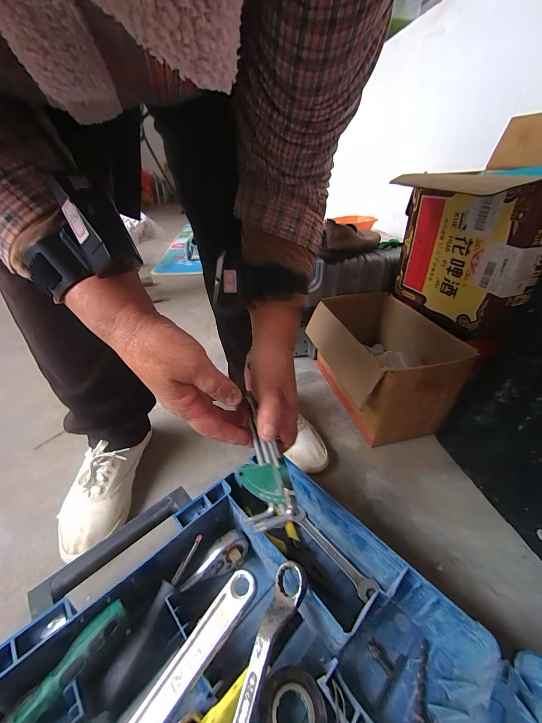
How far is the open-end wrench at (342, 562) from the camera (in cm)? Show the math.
Edges: (296, 518), (373, 595)
True span across the line of sight ≈ 15.3 cm
Span in pixels = √((373 − 296)² + (595 − 518)²) = 109 px
Focal length ≈ 280 px
Distance = focal length × true span ÷ span in pixels = 280 × 15.3 ÷ 109 = 39.3 cm
